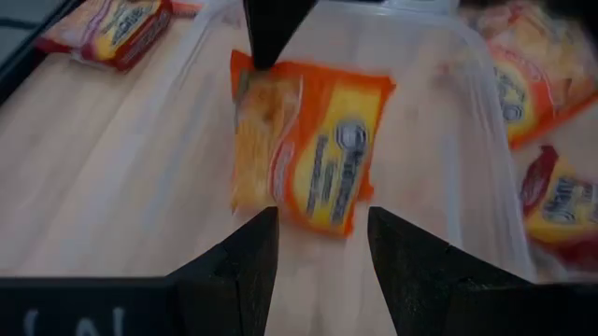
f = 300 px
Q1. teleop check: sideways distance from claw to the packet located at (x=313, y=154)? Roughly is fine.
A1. 2 millimeters to the left

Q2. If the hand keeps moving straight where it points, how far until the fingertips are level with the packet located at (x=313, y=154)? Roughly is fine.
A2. around 103 millimeters

